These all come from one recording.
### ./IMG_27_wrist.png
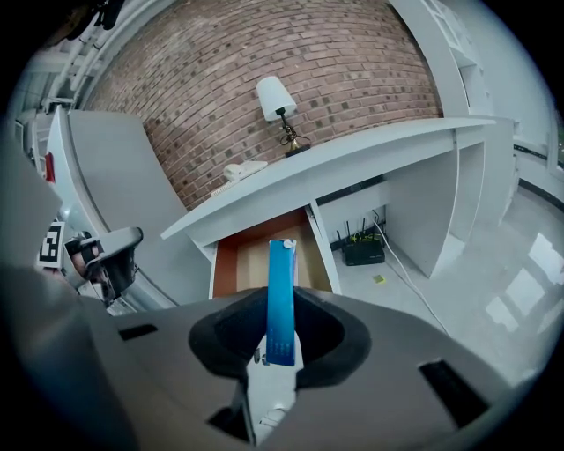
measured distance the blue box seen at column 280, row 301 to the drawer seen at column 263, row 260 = 31 centimeters
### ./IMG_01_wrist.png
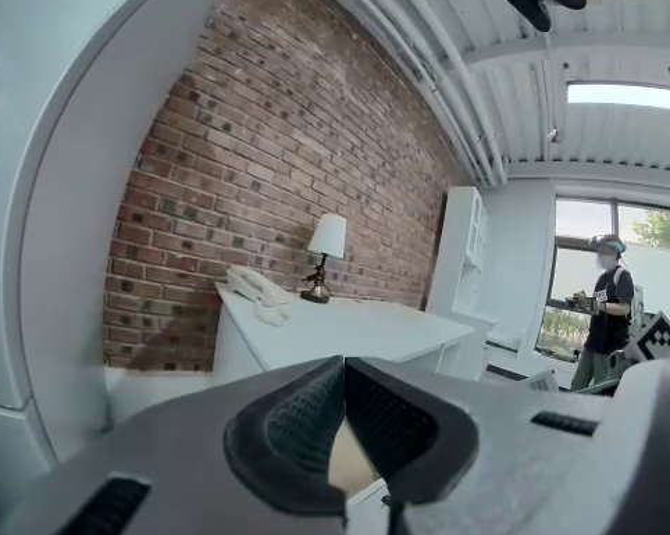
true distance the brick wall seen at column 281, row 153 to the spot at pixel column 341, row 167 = 34 centimeters
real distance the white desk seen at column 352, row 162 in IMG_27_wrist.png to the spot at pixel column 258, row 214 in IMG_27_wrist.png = 22 centimeters
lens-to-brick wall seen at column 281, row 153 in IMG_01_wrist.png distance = 80 centimeters
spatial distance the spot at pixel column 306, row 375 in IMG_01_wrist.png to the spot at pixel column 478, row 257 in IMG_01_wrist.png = 247 centimeters
